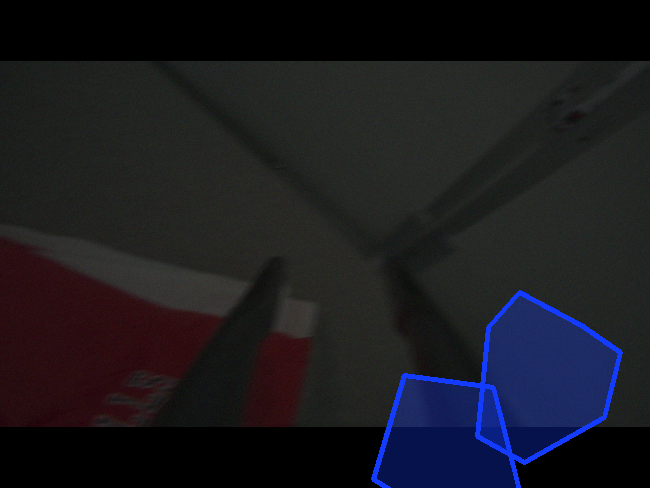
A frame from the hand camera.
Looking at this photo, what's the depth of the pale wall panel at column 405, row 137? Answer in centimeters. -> roughly 40.8 cm
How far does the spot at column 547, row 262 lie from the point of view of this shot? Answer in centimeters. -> roughly 39.3 cm
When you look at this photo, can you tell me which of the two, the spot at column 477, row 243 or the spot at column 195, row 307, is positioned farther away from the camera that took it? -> the spot at column 477, row 243
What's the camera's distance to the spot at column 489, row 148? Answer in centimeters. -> roughly 34.9 cm
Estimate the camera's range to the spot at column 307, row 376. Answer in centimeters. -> roughly 17.7 cm
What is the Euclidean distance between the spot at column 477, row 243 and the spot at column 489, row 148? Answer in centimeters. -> roughly 17.4 cm
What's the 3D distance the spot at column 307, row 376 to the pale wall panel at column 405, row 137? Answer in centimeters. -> roughly 38.1 cm
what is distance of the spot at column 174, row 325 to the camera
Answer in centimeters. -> roughly 14.4 cm
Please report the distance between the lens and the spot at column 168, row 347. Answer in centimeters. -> roughly 13.8 cm
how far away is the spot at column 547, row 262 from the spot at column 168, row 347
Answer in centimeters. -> roughly 51.3 cm
